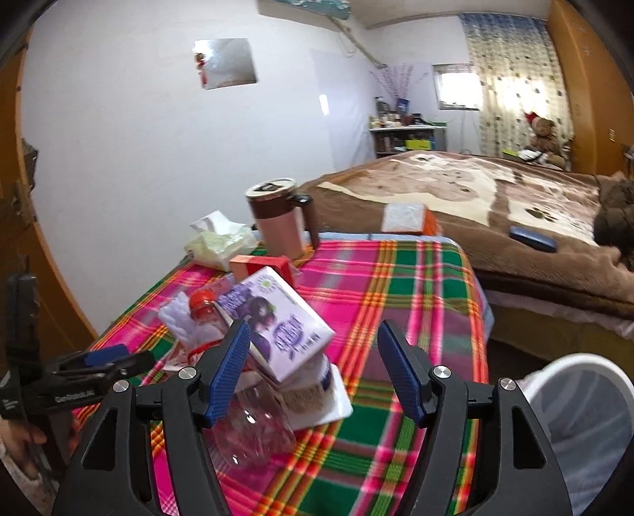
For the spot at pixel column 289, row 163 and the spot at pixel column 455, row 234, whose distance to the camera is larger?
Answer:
Comparing the spot at pixel column 455, row 234 and the spot at pixel column 289, row 163, the more distant object is the spot at pixel column 289, row 163.
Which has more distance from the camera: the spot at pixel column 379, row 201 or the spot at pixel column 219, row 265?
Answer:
Seen from the camera, of the spot at pixel column 219, row 265 and the spot at pixel column 379, row 201 the further one is the spot at pixel column 379, row 201.
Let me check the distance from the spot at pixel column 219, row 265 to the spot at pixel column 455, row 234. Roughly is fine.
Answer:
The distance from the spot at pixel column 219, row 265 to the spot at pixel column 455, row 234 is 20 inches.
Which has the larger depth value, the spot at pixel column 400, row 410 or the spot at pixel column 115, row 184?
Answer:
Measured from the camera, the farther of the spot at pixel column 400, row 410 and the spot at pixel column 115, row 184 is the spot at pixel column 115, row 184.
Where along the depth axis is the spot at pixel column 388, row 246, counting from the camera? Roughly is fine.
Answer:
The spot at pixel column 388, row 246 is at a depth of 15 inches.
